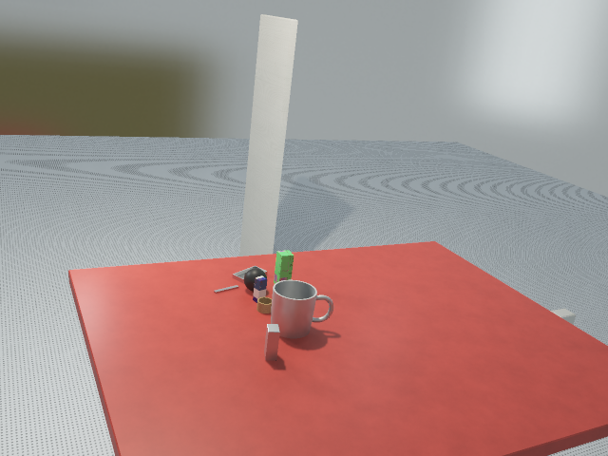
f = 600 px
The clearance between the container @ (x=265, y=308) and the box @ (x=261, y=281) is 1.2 cm.
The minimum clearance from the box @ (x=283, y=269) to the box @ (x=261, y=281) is 7.4 cm.
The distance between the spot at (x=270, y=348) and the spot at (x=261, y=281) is 22.6 cm.
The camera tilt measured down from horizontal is 20 deg.
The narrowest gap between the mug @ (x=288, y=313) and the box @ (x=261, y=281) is 7.3 cm.
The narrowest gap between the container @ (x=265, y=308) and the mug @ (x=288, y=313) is 3.0 cm.
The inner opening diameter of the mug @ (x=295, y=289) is 8.2 cm.
